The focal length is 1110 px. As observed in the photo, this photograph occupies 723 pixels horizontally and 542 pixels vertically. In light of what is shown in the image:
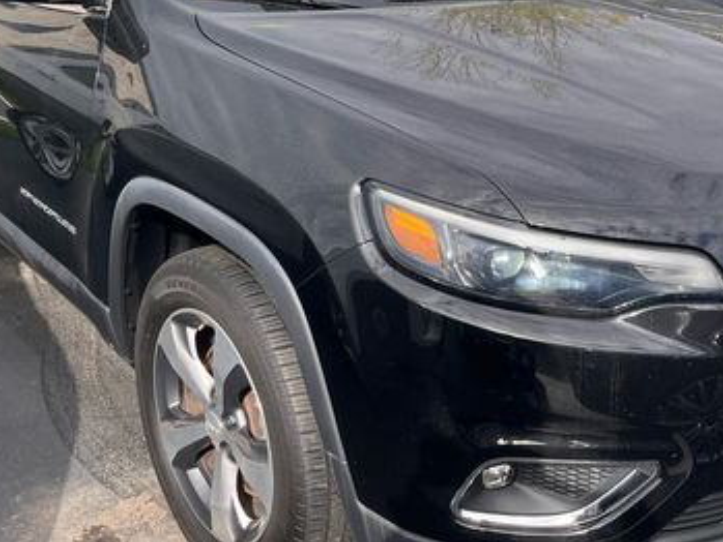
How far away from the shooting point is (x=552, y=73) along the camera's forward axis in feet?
8.09

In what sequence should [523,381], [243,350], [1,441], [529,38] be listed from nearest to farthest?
[523,381] → [243,350] → [529,38] → [1,441]

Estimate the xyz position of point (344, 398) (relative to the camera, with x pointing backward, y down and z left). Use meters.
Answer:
(-2.11, 0.24, 0.03)

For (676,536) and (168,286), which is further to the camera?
(168,286)

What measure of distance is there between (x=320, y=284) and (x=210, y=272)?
0.40m

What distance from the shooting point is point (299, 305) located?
7.09 feet

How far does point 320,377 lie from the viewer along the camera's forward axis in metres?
2.16

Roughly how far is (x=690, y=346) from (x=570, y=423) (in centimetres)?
25

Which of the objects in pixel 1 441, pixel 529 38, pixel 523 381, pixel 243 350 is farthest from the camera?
pixel 1 441

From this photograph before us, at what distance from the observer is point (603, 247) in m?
1.94

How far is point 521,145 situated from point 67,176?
1449 mm

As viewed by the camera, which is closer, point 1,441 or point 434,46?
point 434,46

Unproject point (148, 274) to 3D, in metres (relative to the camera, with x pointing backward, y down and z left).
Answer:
(-2.84, 0.01, 0.54)

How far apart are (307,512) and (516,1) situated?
165cm

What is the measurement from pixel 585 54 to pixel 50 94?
1452mm

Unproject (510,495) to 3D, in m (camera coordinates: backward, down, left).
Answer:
(-2.07, 0.42, -0.28)

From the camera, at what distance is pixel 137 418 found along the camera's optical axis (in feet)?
11.4

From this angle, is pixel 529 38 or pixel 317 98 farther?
pixel 529 38

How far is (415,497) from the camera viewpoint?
2071 millimetres

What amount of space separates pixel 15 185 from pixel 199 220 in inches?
47.9

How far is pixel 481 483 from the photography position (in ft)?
6.73

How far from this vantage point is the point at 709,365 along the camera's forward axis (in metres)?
1.96

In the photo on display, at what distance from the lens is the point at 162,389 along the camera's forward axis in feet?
9.00
